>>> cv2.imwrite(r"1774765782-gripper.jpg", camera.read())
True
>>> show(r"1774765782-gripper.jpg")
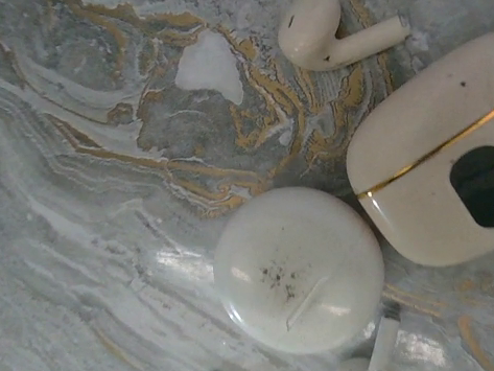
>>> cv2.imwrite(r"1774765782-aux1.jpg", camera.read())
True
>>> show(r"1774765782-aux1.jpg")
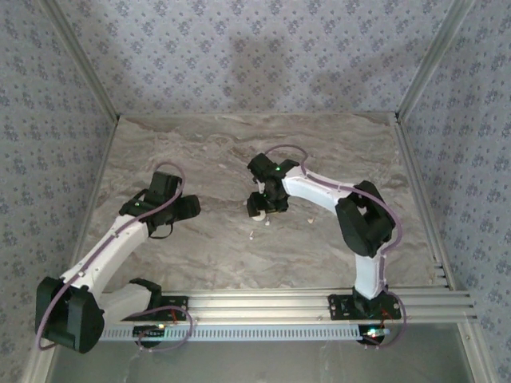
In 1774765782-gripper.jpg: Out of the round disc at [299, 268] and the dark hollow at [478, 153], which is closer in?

The dark hollow

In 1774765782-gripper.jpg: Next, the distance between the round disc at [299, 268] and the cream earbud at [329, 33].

Approx. 5.8 cm

